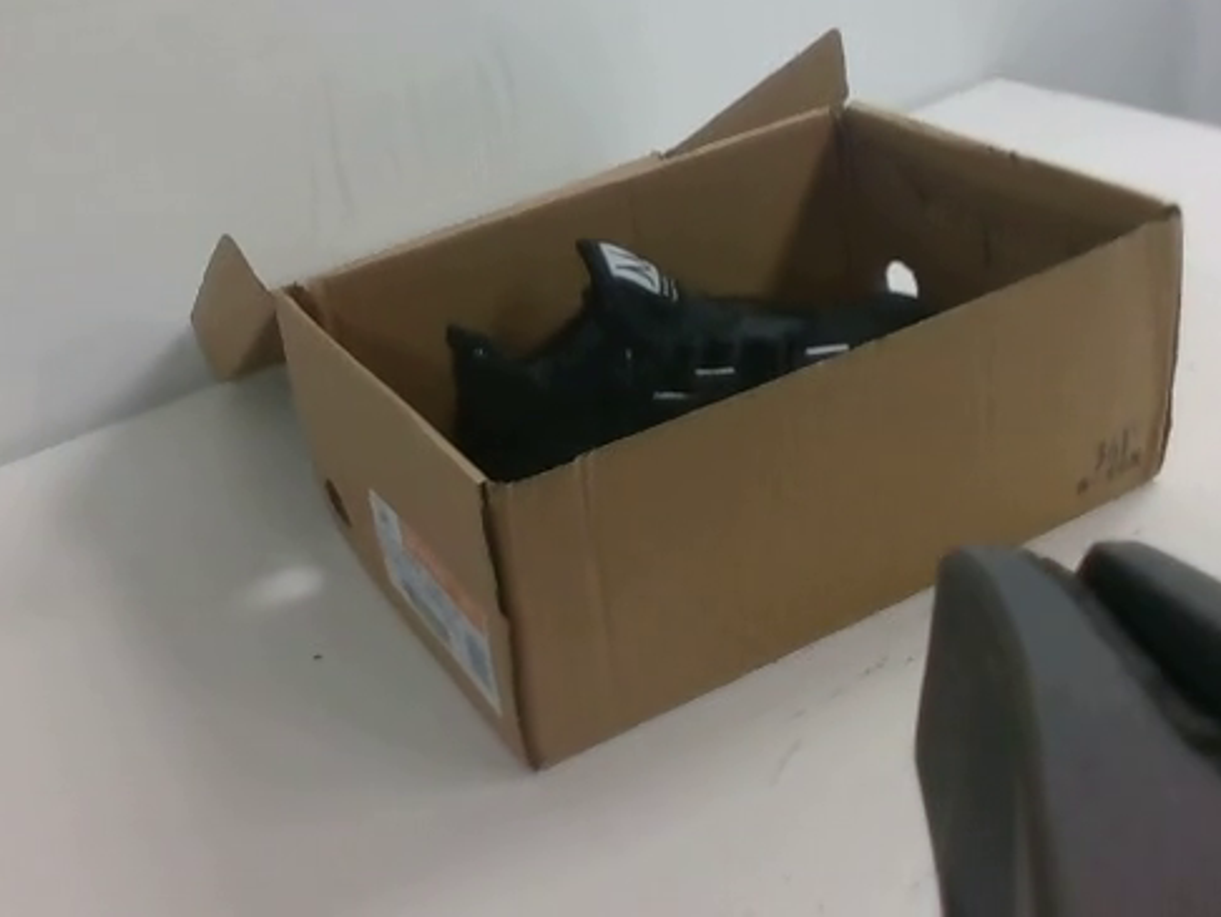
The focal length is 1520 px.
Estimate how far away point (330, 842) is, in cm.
54.9
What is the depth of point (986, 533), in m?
0.629
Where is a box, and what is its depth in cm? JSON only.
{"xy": [805, 493], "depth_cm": 57.1}
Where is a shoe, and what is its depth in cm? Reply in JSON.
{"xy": [654, 365], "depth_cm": 66.4}
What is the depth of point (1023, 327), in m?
0.589
